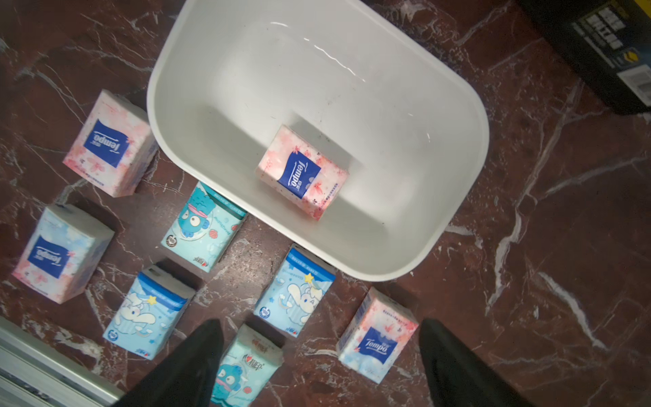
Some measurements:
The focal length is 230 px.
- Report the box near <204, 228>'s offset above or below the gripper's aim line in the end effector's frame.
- Move 3 centimeters down.
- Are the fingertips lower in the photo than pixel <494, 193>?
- Yep.
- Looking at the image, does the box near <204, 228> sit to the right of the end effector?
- Nope
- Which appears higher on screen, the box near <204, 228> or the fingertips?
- The box near <204, 228> is higher in the picture.
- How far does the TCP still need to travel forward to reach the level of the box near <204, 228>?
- It's 12 centimeters.
